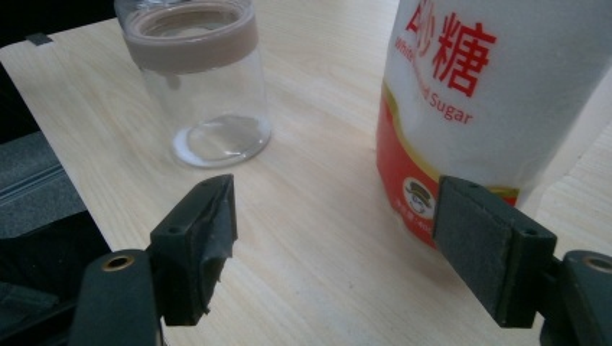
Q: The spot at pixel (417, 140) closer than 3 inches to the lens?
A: No
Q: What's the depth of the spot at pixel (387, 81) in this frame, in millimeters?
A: Roughly 171 millimeters from the viewpoint.
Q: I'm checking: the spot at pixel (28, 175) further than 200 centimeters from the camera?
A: No
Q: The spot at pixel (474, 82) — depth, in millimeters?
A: Maybe 103 millimeters.
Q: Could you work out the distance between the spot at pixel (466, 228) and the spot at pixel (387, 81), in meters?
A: That's roughly 0.108 meters.
